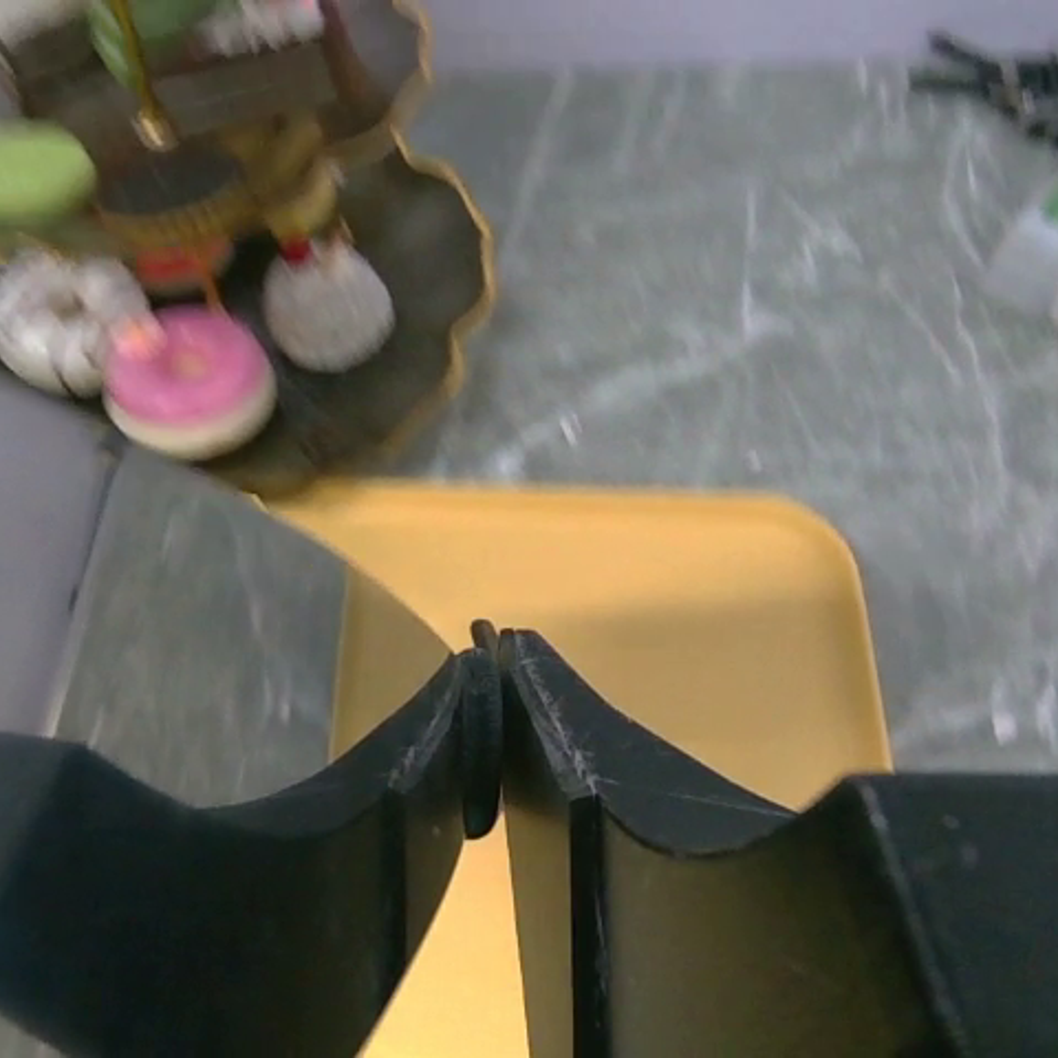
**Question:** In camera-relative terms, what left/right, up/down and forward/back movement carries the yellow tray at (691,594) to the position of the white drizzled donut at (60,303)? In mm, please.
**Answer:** left: 261 / up: 124 / forward: 55

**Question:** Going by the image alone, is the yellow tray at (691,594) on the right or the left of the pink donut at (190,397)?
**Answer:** right

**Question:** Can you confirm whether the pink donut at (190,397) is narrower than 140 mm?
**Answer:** Yes.

